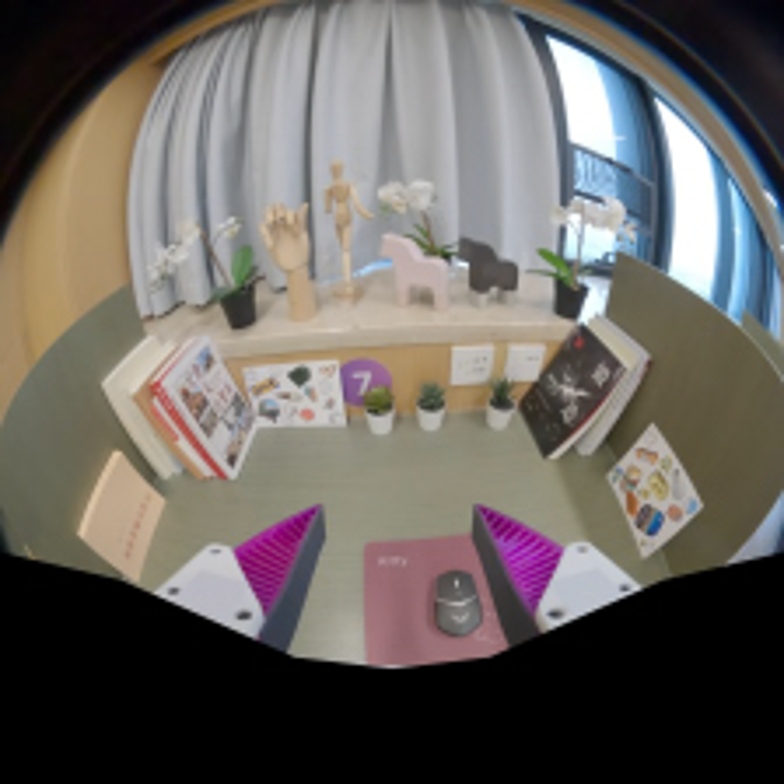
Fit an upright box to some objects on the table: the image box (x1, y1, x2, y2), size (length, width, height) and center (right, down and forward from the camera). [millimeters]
- small potted plant: [416, 382, 444, 430], [50, 34, 92], [78, 38, 624] mm
- small potted plant: [364, 385, 396, 434], [54, 37, 92], [-25, 44, 624] mm

